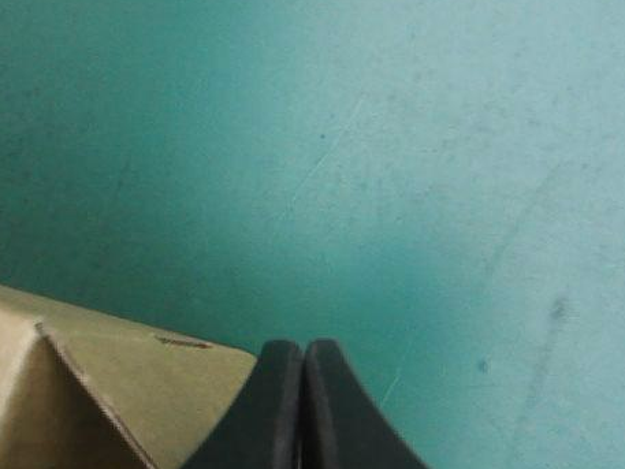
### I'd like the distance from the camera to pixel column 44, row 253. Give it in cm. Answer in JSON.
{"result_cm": 30.6}

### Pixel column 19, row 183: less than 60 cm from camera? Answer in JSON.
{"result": true}

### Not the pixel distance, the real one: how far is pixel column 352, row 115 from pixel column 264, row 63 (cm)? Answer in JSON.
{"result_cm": 4.5}

